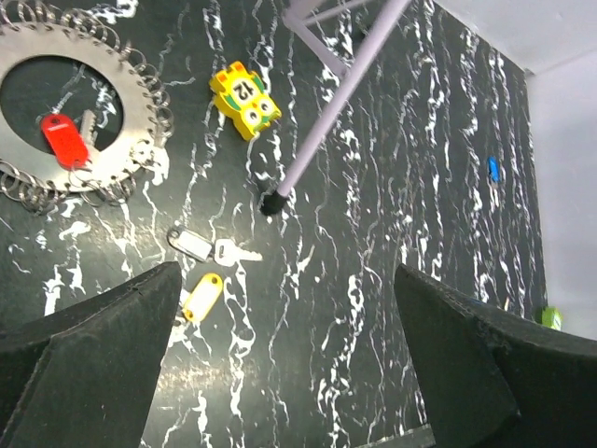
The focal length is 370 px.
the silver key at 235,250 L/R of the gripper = left
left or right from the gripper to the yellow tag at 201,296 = left
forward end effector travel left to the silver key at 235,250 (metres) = 0.136
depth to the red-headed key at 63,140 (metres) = 0.284
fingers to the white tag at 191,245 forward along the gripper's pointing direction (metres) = 0.123
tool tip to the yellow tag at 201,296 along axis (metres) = 0.085
